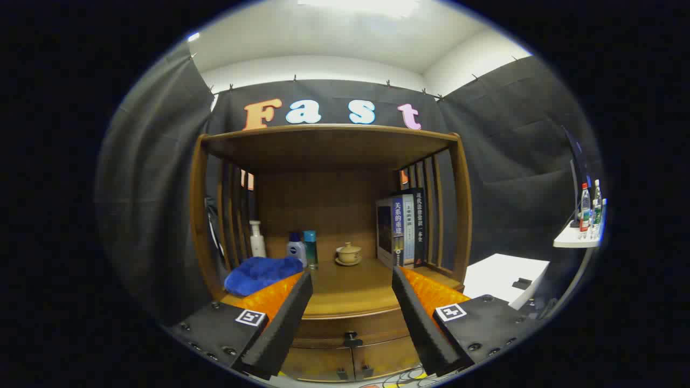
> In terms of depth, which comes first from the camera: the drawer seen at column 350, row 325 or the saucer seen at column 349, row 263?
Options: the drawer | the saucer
the drawer
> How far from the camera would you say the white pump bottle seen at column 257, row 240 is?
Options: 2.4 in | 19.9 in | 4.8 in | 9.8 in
19.9 in
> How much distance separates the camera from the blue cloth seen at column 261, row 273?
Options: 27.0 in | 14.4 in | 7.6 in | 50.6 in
14.4 in
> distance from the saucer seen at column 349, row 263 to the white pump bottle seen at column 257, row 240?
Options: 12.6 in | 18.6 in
12.6 in
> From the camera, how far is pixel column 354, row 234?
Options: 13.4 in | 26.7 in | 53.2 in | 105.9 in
26.7 in
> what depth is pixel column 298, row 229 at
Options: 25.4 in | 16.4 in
25.4 in
